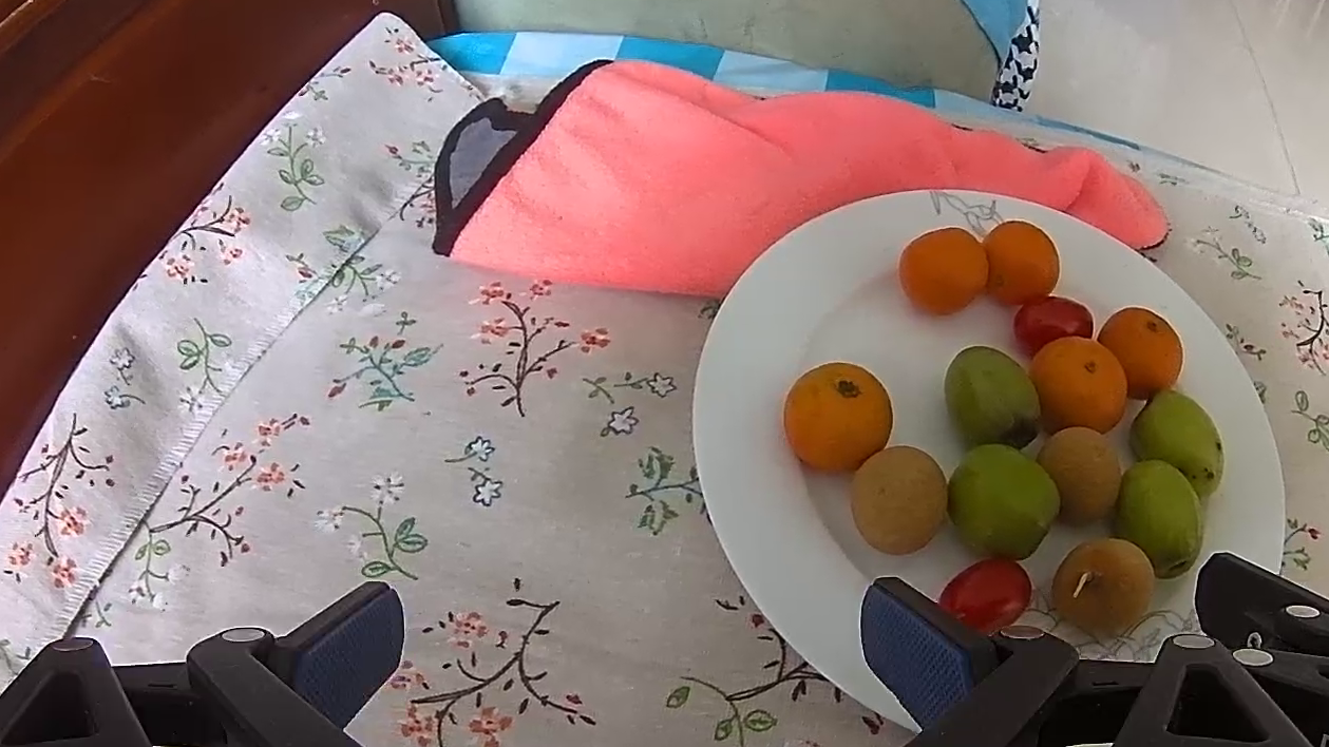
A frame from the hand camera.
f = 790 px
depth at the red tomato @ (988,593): 189 mm.
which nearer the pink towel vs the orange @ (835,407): The orange.
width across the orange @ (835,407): 31 mm.
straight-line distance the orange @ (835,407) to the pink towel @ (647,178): 122 mm.
